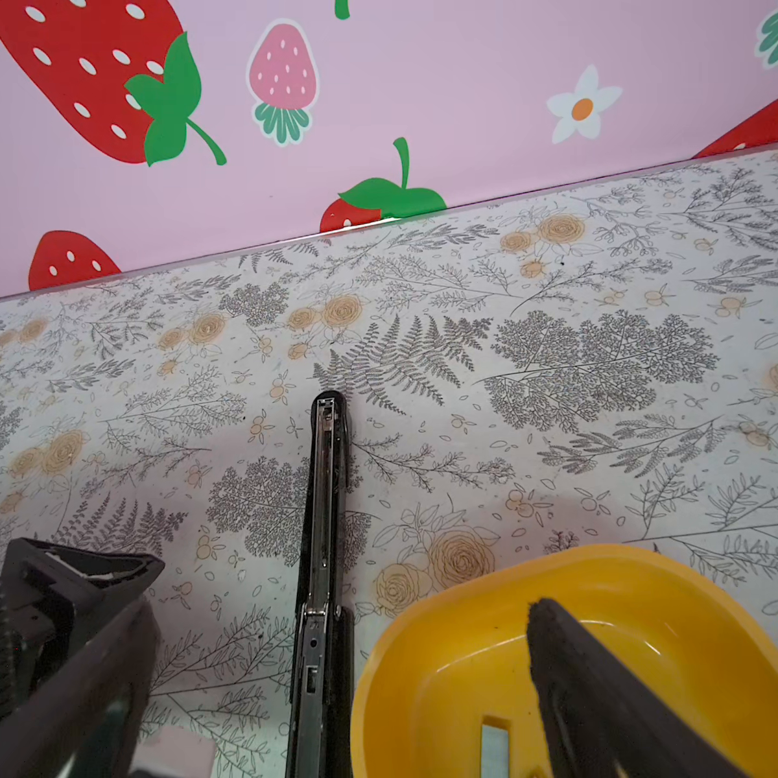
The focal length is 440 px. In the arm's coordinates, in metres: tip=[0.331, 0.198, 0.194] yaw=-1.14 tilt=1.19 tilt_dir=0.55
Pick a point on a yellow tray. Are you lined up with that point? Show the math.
Yellow tray: pixel (447, 676)
Where the gripper would land if lowered straight down: (432, 712)
Error right in the picture ≈ 0.010 m
Error up in the picture ≈ 0.014 m
Picture right, in the arm's axes = (cos(yaw), sin(yaw)) = (cos(-1.14), sin(-1.14)) = (0.418, -0.909)
Picture up, in the arm's axes = (-sin(yaw), cos(yaw)) = (0.909, 0.418)
Move = error right × picture right + error up × picture up = 0.010 × (0.418, -0.909) + 0.014 × (0.909, 0.418) = (0.017, -0.003) m
Target = tip + move = (0.331, 0.198) + (0.017, -0.003) = (0.348, 0.195) m
Length of the move = √(0.017² + (-0.003)²) = 0.017 m
Lined up (within 0.02 m)? 0.017 < 0.02, so yes
